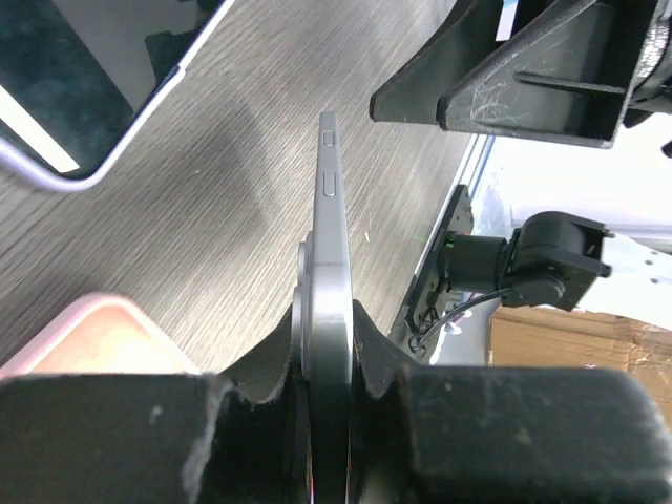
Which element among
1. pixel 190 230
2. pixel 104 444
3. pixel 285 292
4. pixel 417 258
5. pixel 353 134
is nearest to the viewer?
pixel 104 444

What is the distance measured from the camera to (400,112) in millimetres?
222

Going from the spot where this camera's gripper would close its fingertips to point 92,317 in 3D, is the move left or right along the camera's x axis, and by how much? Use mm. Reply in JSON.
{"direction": "left", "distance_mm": 87}

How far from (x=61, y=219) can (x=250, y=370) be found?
0.354 feet

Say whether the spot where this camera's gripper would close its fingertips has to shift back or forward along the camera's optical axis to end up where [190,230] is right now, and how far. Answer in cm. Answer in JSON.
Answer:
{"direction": "forward", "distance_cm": 3.9}

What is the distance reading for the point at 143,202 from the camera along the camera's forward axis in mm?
168

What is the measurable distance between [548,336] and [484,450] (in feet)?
2.178

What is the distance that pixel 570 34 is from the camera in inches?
6.54

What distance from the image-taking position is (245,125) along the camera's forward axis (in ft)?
0.690

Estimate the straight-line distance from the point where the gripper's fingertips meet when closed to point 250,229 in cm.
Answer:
8.8

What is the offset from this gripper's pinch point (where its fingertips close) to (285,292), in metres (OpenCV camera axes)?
(-0.028, 0.005, 0.099)

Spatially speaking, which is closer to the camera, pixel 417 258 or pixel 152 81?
pixel 152 81

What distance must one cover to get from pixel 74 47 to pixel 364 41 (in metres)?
0.216

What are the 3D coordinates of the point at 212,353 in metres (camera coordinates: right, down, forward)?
(-0.062, 0.049, 0.205)

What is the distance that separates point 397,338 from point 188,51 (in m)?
0.297

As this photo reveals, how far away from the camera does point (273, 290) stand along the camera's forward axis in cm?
23.9

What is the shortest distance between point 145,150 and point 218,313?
0.276 feet

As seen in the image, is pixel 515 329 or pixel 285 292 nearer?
pixel 285 292

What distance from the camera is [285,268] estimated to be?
246mm

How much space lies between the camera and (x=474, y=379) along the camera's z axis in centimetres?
3.4

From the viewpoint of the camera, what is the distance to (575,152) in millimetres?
625

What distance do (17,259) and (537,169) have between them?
712 millimetres

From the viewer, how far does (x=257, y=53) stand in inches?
8.38

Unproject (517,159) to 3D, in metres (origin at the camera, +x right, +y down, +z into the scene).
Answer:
(0.299, -0.158, 0.682)

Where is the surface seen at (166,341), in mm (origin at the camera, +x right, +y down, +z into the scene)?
(-71, 36, 171)

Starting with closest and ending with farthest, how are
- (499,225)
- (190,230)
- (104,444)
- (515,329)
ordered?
(104,444) < (190,230) < (515,329) < (499,225)

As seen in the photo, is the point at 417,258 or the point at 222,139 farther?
the point at 417,258
